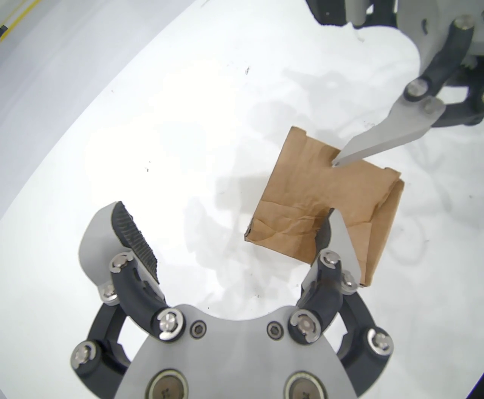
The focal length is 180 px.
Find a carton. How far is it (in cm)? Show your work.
Position in the image: (318, 189)
Edges: (267, 182), (390, 230)
Apparent size = sqrt((390 - 267)^2 + (230 - 182)^2) = 132 px
True size ≈ 8.7 cm
Distance = focal length * true size / apparent size = 180 * 8.7 / 132 = 11.9 cm
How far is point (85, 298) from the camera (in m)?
0.20
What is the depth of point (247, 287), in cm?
18.9
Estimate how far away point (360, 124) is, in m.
0.21
